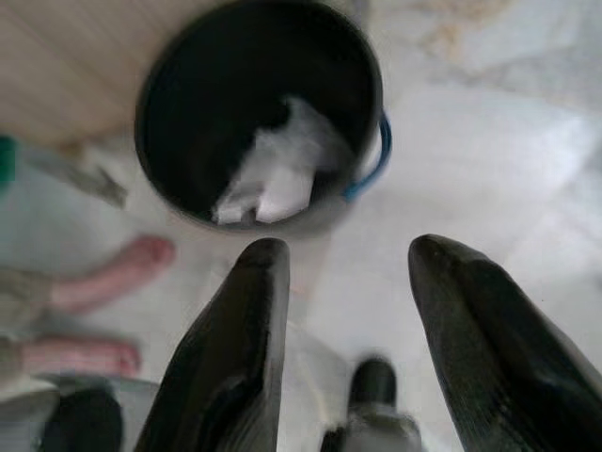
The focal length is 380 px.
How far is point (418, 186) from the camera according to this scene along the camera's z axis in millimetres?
637

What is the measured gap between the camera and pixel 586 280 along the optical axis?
1.878ft

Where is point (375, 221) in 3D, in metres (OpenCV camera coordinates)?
(0.126, 0.002, 0.638)

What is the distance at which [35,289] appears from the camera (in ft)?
1.998

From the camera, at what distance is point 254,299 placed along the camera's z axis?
0.067 m

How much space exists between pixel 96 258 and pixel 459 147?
0.735 meters

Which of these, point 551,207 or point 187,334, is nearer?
point 187,334

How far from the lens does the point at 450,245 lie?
8.7cm

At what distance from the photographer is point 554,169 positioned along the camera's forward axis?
60.5cm

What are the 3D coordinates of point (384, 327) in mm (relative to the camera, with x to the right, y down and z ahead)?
(134, 171, 608)

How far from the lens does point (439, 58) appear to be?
2.183ft

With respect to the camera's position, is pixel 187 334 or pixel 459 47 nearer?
pixel 187 334

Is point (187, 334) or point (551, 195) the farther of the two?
point (551, 195)

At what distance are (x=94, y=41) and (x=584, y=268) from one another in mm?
760

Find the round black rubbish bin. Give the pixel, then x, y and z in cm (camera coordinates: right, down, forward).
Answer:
[168, 84], at (-16.2, -16.7, 46.6)

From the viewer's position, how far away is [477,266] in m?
0.073

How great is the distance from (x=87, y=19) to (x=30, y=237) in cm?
59.9

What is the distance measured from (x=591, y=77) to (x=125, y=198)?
2.863 feet
